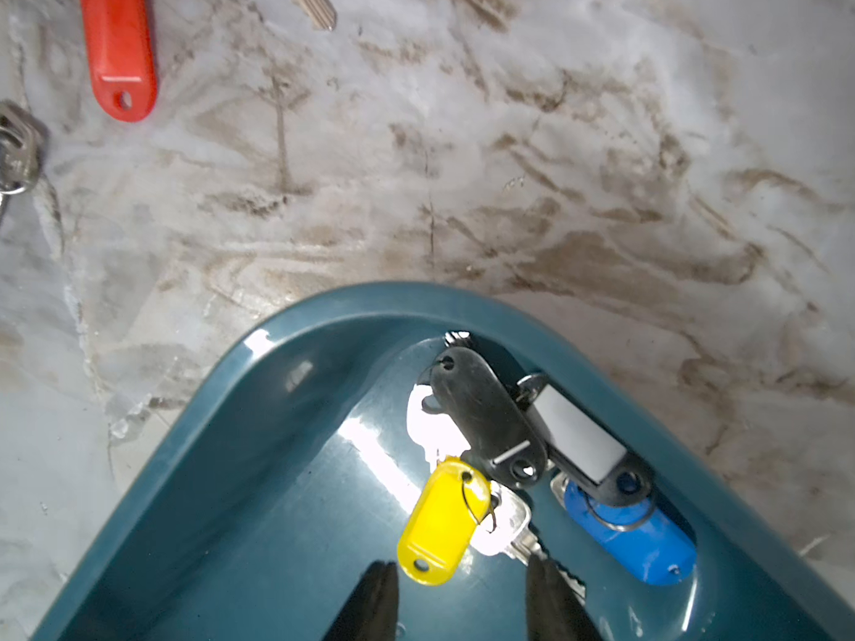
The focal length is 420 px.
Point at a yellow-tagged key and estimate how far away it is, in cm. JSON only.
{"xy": [453, 503], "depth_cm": 13.6}
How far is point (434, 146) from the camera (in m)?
0.13
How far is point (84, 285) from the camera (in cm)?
15.5
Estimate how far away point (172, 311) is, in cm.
15.2
